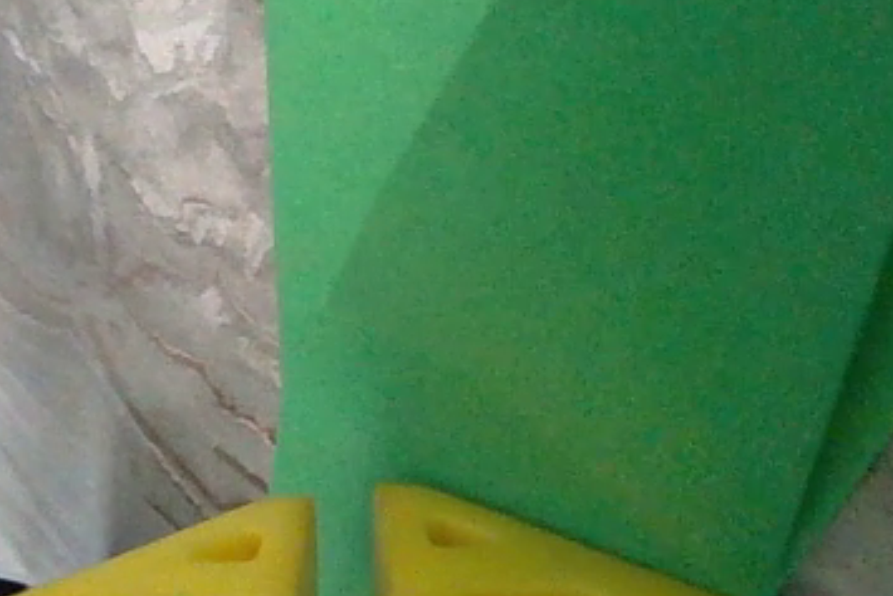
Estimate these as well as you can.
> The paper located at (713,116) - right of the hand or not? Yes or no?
Yes
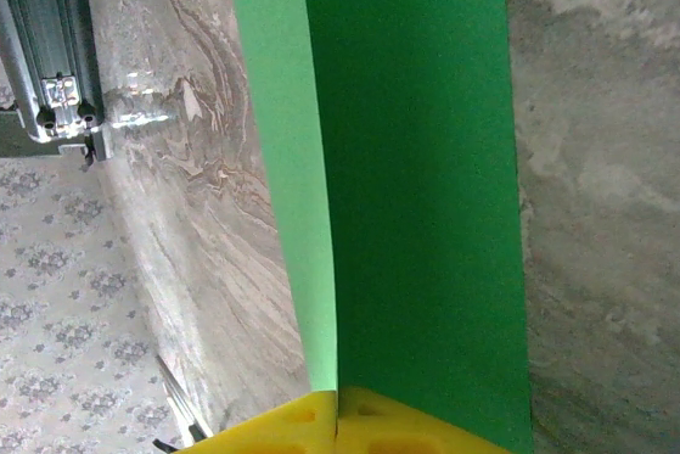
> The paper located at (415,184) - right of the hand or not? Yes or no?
Yes
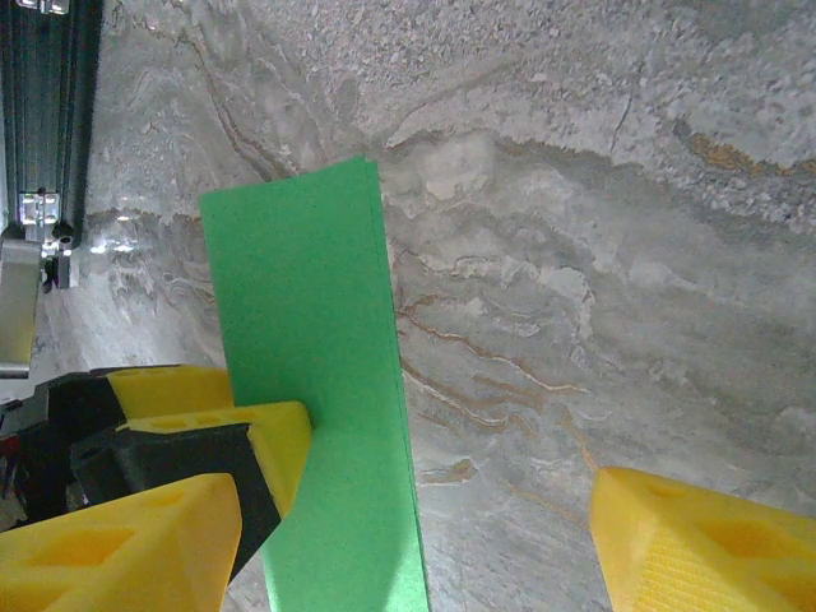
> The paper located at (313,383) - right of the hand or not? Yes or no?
No
